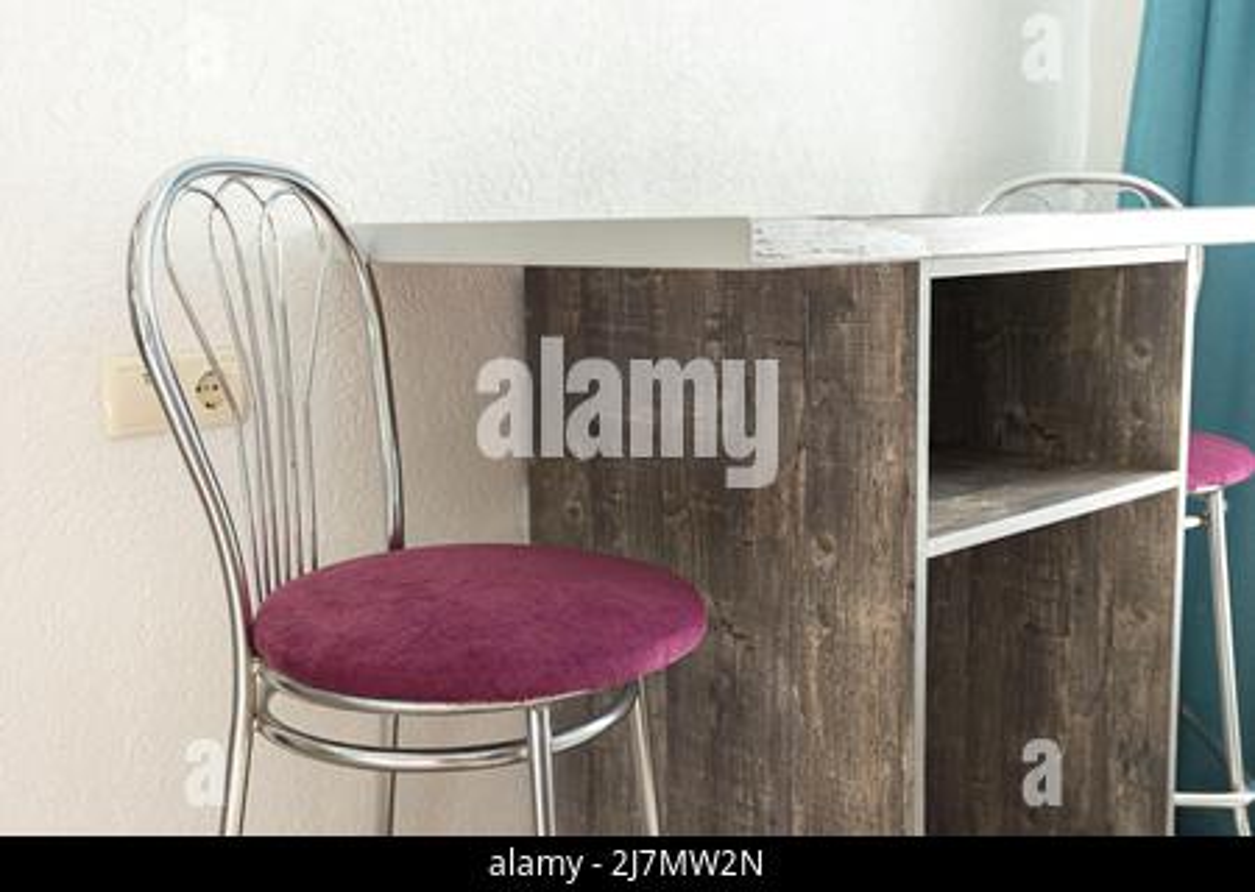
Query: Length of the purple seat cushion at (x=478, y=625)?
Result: 0.36 meters
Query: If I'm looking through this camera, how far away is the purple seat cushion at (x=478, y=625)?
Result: 1.82 meters
